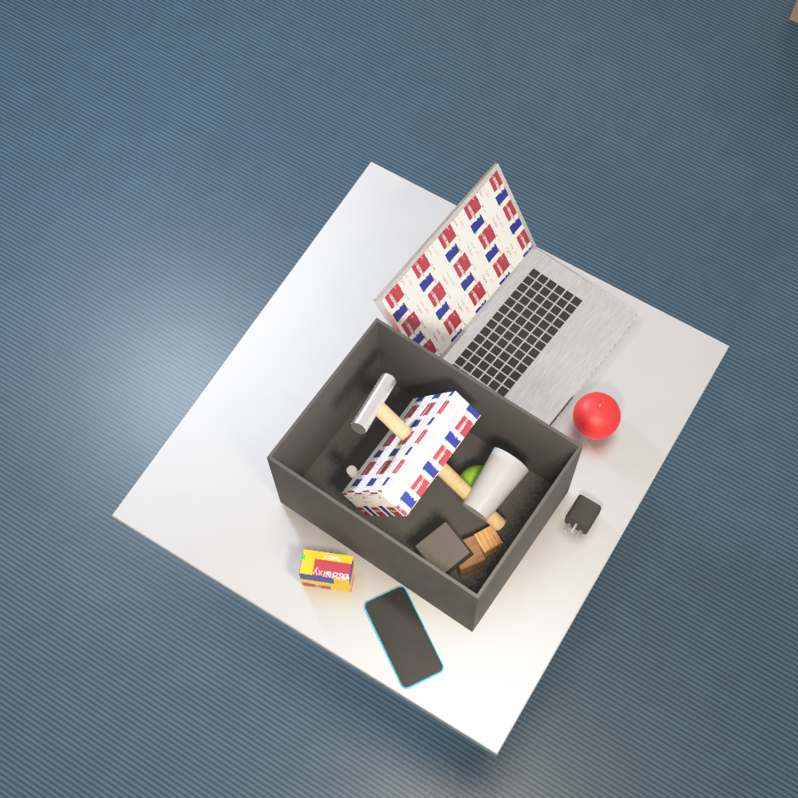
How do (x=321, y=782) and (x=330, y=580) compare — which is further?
(x=321, y=782)

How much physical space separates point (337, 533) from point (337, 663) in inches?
31.67

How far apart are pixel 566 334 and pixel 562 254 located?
98.2 centimetres

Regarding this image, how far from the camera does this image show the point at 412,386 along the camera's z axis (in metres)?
2.249

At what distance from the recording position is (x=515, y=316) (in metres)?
2.337

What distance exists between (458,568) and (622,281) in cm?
132.7

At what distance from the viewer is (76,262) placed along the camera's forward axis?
327.4 cm

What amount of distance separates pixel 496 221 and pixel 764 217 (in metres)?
1.273

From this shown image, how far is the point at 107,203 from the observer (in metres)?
3.343

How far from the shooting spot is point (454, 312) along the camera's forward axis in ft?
7.514

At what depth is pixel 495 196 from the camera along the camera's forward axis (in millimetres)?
2272

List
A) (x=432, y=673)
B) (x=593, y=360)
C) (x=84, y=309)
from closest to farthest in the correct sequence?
(x=432, y=673)
(x=593, y=360)
(x=84, y=309)

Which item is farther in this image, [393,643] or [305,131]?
[305,131]

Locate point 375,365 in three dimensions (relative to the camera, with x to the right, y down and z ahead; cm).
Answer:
(-4.1, -5.9, 223.7)

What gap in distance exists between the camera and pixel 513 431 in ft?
6.984

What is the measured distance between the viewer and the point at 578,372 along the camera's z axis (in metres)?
2.292

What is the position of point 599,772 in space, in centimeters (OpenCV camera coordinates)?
(43.4, 80.7, 275.7)
